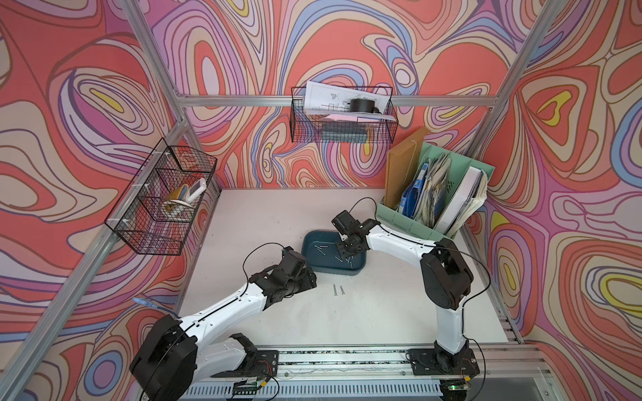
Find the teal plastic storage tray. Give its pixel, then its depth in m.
(318, 249), 1.004 m
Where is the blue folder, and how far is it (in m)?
(409, 201), 1.008 m
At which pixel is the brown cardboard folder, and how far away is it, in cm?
(403, 163), 98.1 cm
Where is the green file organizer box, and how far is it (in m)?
(445, 191), 1.016 m
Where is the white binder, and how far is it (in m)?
(460, 198), 0.850 m
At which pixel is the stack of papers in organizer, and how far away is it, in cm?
(429, 209), 95.6 cm
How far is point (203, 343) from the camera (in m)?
0.436
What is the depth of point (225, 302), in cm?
51.1
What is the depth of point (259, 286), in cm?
58.2
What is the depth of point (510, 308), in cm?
89.2
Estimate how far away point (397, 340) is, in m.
0.800
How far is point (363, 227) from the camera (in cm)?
69.5
